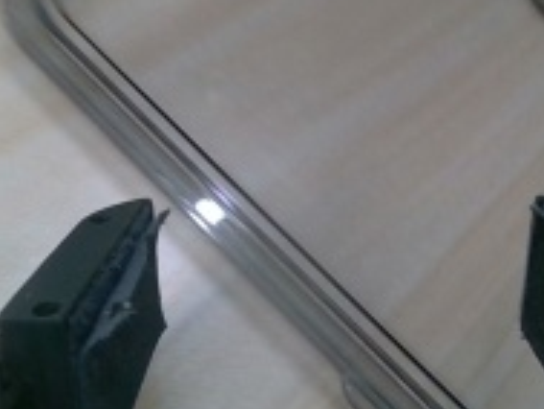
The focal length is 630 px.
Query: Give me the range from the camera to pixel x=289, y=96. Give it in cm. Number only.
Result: 16.2
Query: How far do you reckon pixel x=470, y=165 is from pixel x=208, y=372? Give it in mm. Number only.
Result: 88
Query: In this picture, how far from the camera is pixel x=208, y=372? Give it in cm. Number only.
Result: 12.8
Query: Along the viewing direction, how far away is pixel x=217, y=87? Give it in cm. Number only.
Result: 15.8
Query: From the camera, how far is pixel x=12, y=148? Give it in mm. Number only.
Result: 140
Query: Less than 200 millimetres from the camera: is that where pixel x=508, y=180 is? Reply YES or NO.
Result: YES.
